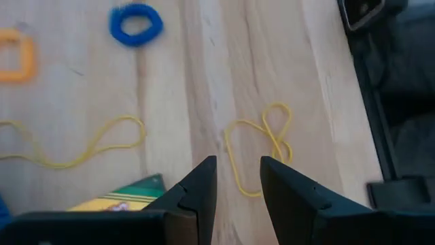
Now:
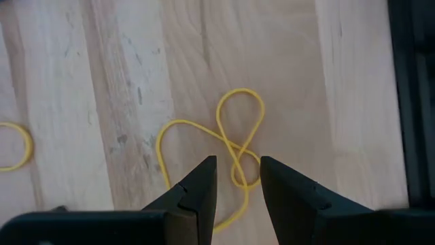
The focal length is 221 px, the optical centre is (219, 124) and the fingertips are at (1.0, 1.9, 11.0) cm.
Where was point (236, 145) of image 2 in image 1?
[275, 136]
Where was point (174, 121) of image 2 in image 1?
[237, 120]
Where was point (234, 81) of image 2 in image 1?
[272, 100]
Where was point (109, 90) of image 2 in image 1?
[196, 100]
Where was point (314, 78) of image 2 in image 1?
[318, 99]
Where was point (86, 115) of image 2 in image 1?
[181, 114]
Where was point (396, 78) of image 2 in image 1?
[364, 104]
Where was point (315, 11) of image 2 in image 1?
[315, 63]
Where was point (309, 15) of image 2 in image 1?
[312, 65]
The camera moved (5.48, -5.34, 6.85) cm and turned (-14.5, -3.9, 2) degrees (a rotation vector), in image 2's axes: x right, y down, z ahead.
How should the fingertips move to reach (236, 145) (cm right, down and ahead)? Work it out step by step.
In image 1: (275, 136)
Lens distortion: small
Without the rotation = (275, 136) rotated by (14.5, 3.9, -2) degrees = (292, 77)
Parallax in y = 77 − 145 = -68 px
Pixels from centre = 77 − 124 = -47 px
Depth = (focal length × move down − pixels from centre × move ahead) / parallax = (221 × (-5.34) − (-47) × 6.85) / (-68) = (-1180.14 − (-321.95)) / (-68) = -858.19 / (-68) = 12.6 cm
Right of the camera = (x − centre x) × depth / focal length = (236 − 219) × 12.6 / 221 = 1.0 cm
Down from the camera = (y − centre y) × depth / focal length = (145 − 124) × 12.6 / 221 = 1.2 cm
Offset = (right, down, depth) − fingertips = (1.0, 1.2, 12.6) − (1.0, 1.9, 11.0) = (0.0, -0.7, 1.6) cm
Would closing now pinch that exact spot? no
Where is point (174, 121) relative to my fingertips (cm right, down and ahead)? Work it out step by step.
In image 1: (237, 120)
Lens distortion: small
Without the rotation = (237, 120) rotated by (14.5, 3.9, -2) degrees = (252, 61)
Parallax in x = 252 − 174 = 78 px
Pixels from centre = 252 − 219 = 33 px
Depth = (focal length × move right − pixels from centre × move ahead) / parallax = (221 × 5.48 − 33 × 6.85) / 78 = (1211.08 − 226.05) / 78 = 985.03 / 78 = 12.6 cm
Right of the camera = (x − centre x) × depth / focal length = (174 − 219) × 12.6 / 221 = -2.6 cm
Down from the camera = (y − centre y) × depth / focal length = (121 − 124) × 12.6 / 221 = -0.2 cm
Offset = (right, down, depth) − fingertips = (-2.6, -0.2, 12.6) − (1.0, 1.9, 11.0) = (-3.6, -2.1, 1.6) cm
Would closing now pinch that exact spot? no
